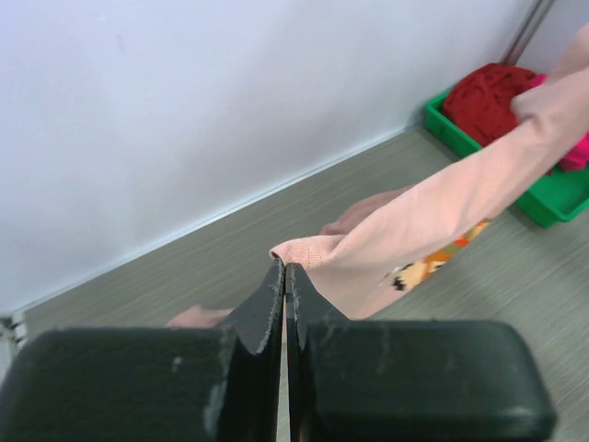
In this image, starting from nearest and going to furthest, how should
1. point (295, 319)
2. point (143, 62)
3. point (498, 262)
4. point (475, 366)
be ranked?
point (475, 366)
point (295, 319)
point (143, 62)
point (498, 262)

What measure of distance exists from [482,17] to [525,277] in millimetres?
509

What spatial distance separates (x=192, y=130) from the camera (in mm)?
541

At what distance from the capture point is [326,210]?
737 mm

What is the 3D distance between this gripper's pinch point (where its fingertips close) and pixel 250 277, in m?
0.525

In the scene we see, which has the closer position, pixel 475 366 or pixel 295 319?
pixel 475 366

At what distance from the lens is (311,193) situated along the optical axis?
29.89 inches

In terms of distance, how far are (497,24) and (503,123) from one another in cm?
20.4

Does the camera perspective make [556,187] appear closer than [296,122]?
No

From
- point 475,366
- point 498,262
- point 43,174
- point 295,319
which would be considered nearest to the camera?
point 475,366

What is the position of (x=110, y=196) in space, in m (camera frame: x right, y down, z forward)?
(-0.285, -0.041, 0.555)

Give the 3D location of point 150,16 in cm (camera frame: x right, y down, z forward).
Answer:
(-15.9, -22.7, 39.3)

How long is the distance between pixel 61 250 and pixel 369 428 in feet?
2.229

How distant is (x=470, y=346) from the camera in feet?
0.109

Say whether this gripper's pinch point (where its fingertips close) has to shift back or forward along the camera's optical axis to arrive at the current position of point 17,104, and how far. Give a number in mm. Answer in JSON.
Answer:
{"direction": "forward", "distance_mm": 241}

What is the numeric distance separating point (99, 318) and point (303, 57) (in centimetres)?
55.1

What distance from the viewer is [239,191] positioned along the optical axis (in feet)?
2.347

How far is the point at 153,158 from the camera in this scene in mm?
543

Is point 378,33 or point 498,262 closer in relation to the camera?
point 378,33

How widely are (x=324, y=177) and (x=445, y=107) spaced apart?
0.317 m

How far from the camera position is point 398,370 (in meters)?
0.032

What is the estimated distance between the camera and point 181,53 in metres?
0.444

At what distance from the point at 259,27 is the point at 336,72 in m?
0.180

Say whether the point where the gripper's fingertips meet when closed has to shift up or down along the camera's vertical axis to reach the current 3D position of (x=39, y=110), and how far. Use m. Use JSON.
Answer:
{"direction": "up", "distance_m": 0.146}

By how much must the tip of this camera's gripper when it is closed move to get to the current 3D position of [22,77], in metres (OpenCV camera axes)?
(-0.282, -0.170, 0.224)

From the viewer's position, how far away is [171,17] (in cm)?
40.5

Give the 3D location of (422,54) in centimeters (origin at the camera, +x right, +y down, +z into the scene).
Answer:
(24.7, -32.5, 69.4)
